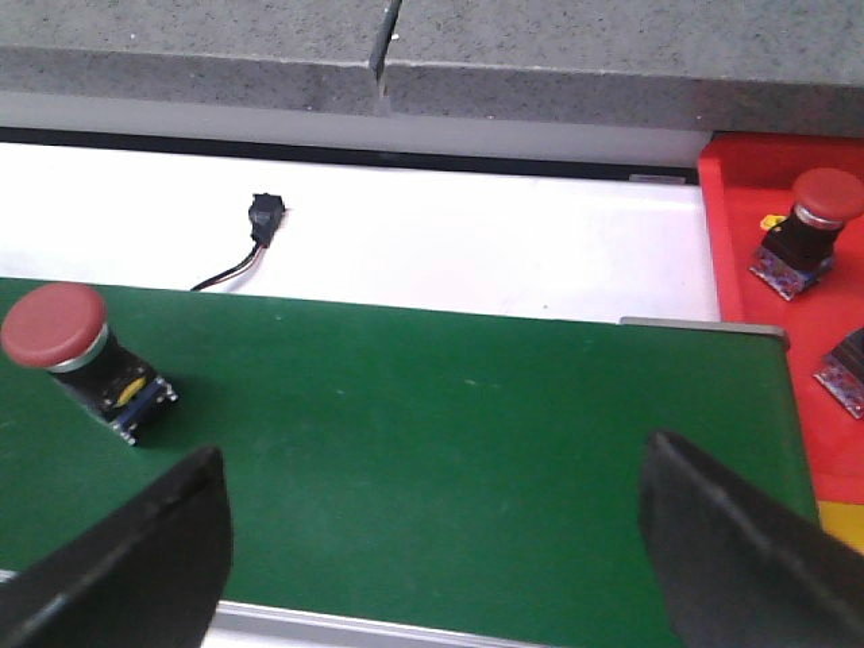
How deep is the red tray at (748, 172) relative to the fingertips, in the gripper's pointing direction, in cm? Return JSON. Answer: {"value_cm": 35.8}
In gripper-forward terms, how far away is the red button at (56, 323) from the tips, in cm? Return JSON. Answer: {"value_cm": 12.8}
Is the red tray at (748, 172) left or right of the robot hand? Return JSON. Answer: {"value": "right"}
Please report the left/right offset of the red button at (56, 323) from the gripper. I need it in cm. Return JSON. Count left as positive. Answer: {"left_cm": 13.9}
